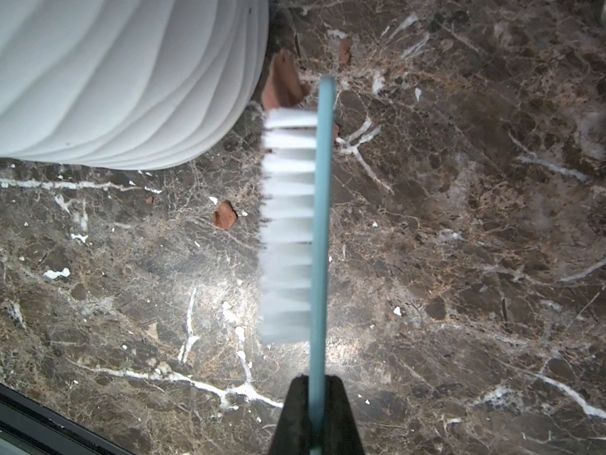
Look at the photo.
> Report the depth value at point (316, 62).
~0.220 m
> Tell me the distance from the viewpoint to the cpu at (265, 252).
I can't see the cpu here.
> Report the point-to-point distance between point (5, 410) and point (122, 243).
~0.233 m
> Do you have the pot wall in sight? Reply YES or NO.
YES
